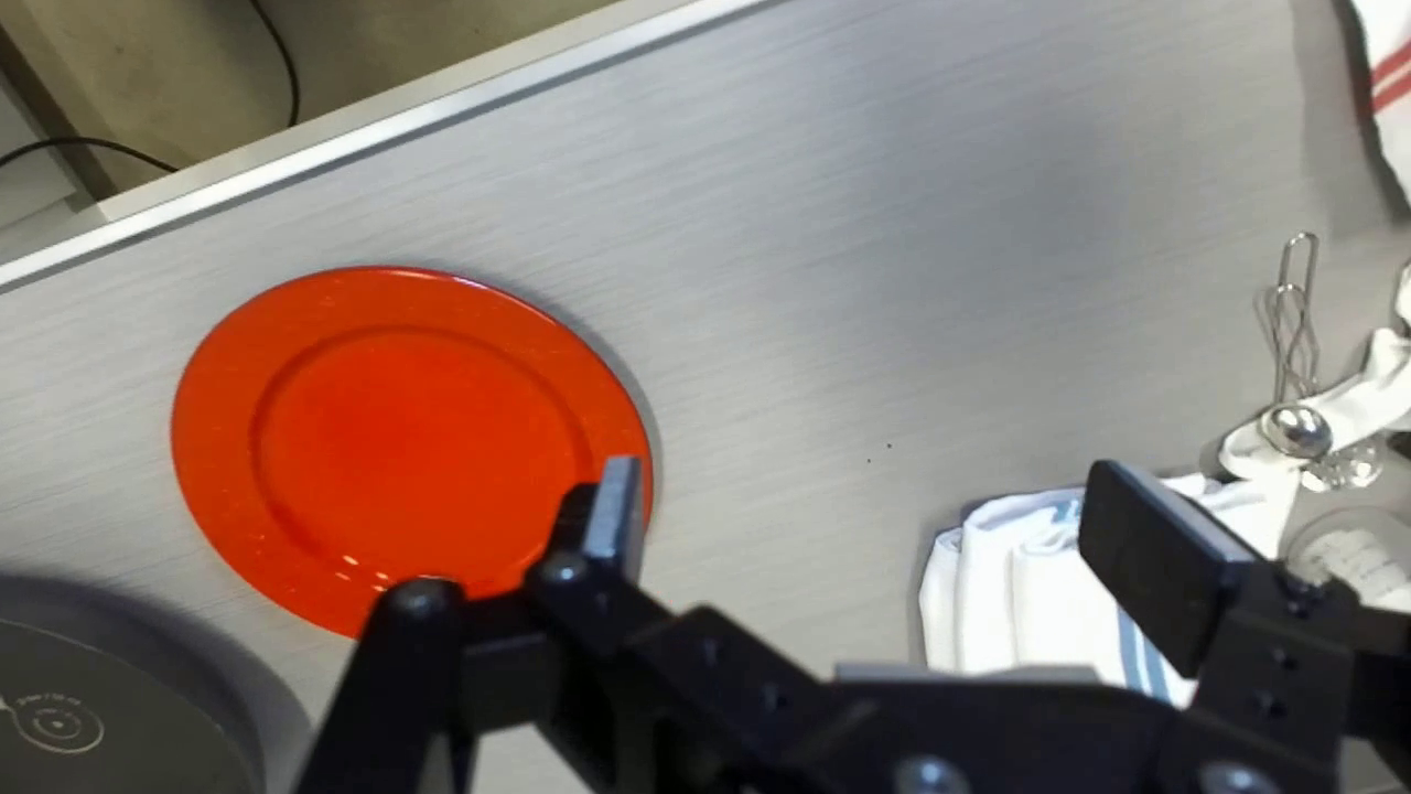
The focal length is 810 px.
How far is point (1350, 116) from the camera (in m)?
0.391
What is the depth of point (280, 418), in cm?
44.2
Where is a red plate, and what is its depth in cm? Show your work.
Pixel: (419, 441)
Edges: (185, 501), (610, 370)
Span in the image = sqrt((610 - 185)**2 + (501 - 370)**2) = 445 px
Physical span ~ 24.9 cm
Distance from the camera = focal length * physical span / span in the image = 810 * 24.9 / 445 = 45.3 cm
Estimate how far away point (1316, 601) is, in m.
0.110
